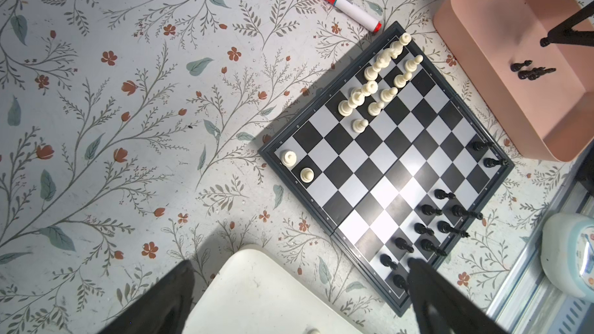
1. If you cut the picture in two and binned the half without the black chessman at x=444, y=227, which half, left or right, did you bin?
left
2. Fill the blank with right or left so the sentence is incorrect for the camera view: 'The gripper is not to the ___ of the black chessman.'
left
